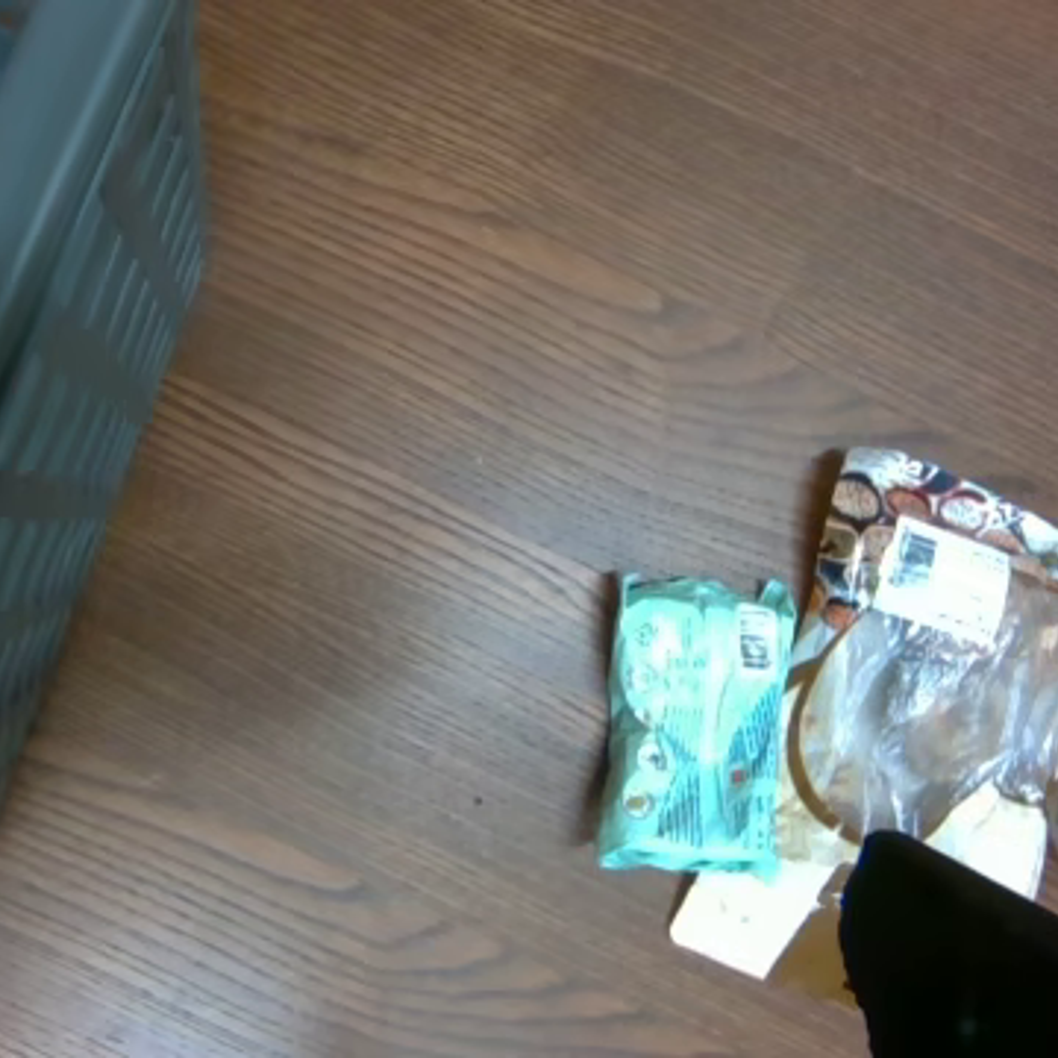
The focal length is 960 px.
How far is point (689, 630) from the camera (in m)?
0.389
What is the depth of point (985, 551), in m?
0.386
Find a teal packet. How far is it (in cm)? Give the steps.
Position in the image: (703, 636)
Endpoints: (685, 871), (707, 584)
Size in pixels = √((707 - 685)² + (871 - 584)²) = 288 px
True size ≈ 11.5 cm
Depth = focal length · true size / size in pixels = 960 · 11.5 / 288 = 38.3 cm
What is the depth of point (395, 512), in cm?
40.9
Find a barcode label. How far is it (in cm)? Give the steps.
Position in the image: (947, 571)
Endpoints: (886, 561), (1003, 601)
Size in pixels = √((1003 - 886)² + (601 - 561)²) = 124 px
True size ≈ 4.9 cm
Depth = focal length · true size / size in pixels = 960 · 4.9 / 124 = 37.9 cm
